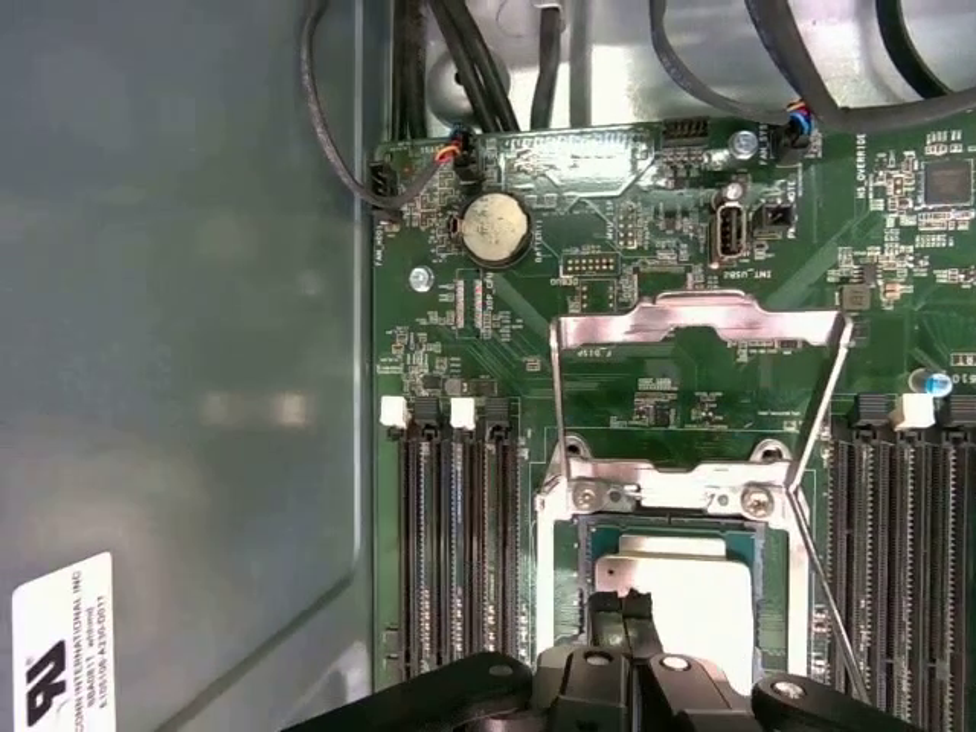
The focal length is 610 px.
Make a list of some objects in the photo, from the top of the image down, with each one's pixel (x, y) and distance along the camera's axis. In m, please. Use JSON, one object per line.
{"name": "black cable", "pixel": [773, 20], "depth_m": 0.120}
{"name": "black cable", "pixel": [892, 26], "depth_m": 0.166}
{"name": "black cable", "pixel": [473, 40], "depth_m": 0.192}
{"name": "black cable", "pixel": [468, 77], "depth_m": 0.194}
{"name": "black cable", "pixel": [415, 105], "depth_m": 0.204}
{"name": "black cable", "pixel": [542, 107], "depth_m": 0.195}
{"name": "black cable", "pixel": [398, 127], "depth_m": 0.202}
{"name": "black cable", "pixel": [345, 174], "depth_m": 0.160}
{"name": "green motherboard", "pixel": [471, 282], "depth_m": 0.185}
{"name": "black RAM slot", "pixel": [839, 475], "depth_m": 0.163}
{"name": "metal CPU socket bracket", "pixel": [572, 485], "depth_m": 0.174}
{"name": "black RAM slot", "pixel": [410, 485], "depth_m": 0.186}
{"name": "black RAM slot", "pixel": [507, 510], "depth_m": 0.182}
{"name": "black RAM slot", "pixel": [473, 511], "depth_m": 0.184}
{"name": "black RAM slot", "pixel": [860, 520], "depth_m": 0.163}
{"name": "black RAM slot", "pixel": [924, 557], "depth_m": 0.158}
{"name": "black RAM slot", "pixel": [900, 590], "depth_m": 0.161}
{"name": "black RAM slot", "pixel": [882, 651], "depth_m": 0.162}

